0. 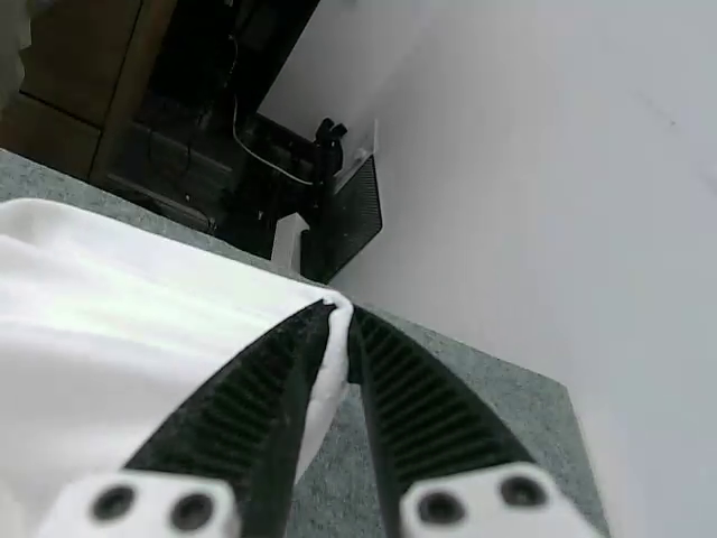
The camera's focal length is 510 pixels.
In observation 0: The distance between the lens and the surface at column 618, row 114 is 645 mm.
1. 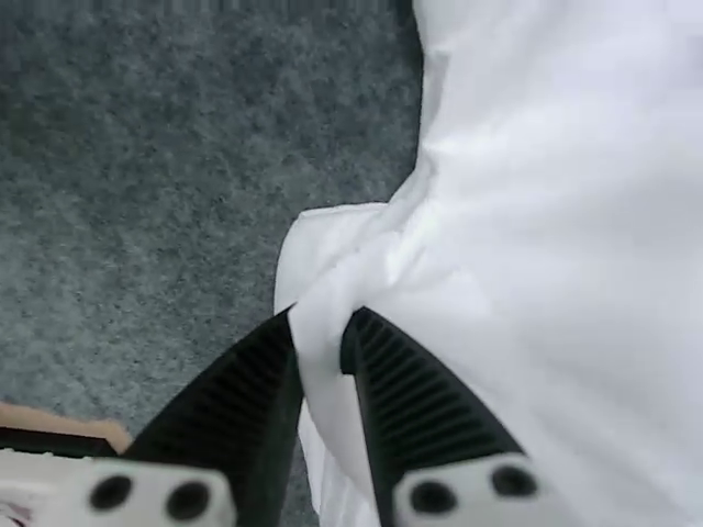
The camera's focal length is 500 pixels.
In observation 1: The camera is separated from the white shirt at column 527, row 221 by 156 mm.
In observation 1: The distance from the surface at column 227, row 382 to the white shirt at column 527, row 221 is 104 mm.
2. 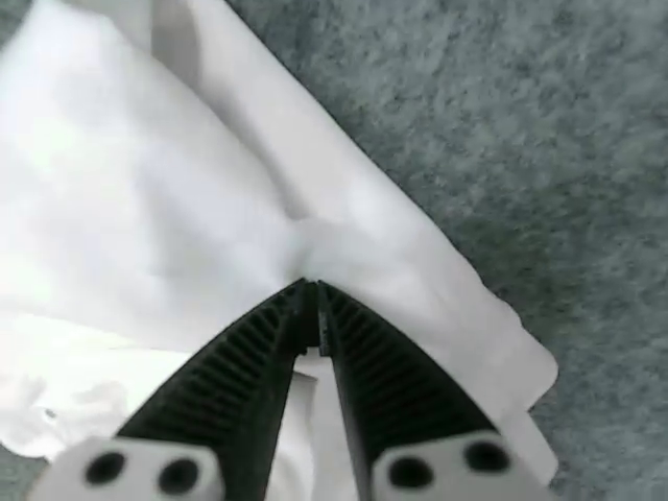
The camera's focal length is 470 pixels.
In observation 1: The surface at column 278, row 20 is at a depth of 133 mm.
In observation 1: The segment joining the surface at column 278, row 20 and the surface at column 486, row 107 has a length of 62 mm.
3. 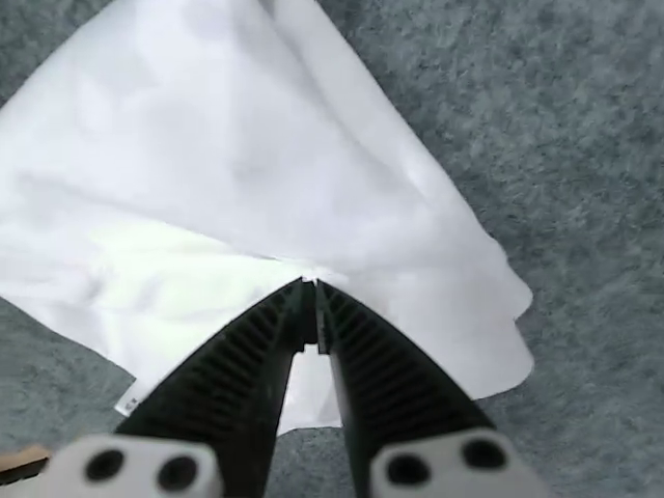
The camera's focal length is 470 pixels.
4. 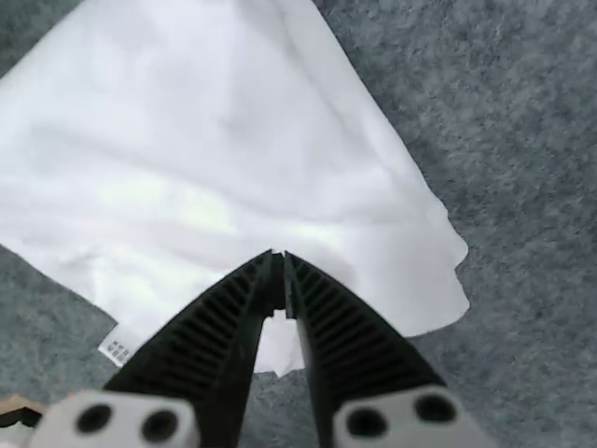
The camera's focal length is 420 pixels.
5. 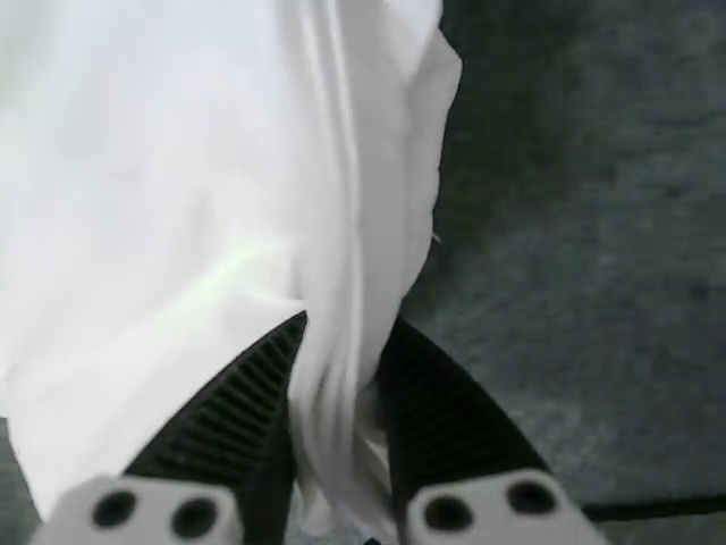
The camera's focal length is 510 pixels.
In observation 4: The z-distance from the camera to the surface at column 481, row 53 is 158 mm.
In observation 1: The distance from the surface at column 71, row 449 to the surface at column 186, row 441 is 146 mm.
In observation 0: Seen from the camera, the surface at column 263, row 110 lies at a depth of 1803 mm.
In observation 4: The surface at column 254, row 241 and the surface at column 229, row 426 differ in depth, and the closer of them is the surface at column 229, row 426.
